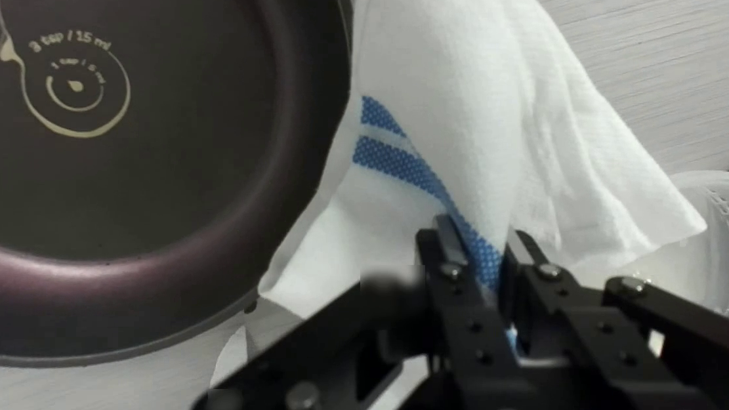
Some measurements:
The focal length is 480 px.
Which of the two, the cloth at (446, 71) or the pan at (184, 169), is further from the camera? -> Farther: the pan
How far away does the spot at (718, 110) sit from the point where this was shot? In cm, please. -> Approximately 38.2 centimetres.
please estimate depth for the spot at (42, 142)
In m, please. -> It's about 0.295 metres away.
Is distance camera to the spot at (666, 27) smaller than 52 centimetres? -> yes
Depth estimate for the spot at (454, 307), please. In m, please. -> Estimated at 0.107 metres.
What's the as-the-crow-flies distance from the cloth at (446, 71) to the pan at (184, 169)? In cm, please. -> About 21.8 centimetres, straight-line.
